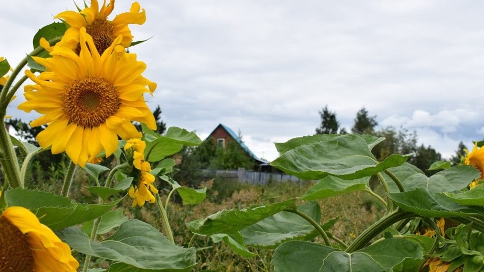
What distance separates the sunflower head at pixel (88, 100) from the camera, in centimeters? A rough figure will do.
121 centimeters
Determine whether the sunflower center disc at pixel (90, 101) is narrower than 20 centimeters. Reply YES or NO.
YES
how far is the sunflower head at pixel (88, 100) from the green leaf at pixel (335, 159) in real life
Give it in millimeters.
419 millimeters
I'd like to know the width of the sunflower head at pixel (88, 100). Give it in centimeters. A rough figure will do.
21 centimeters
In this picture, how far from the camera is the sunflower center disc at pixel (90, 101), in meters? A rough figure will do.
1.21 meters
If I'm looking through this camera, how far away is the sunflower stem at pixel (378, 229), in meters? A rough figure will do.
1.19 meters
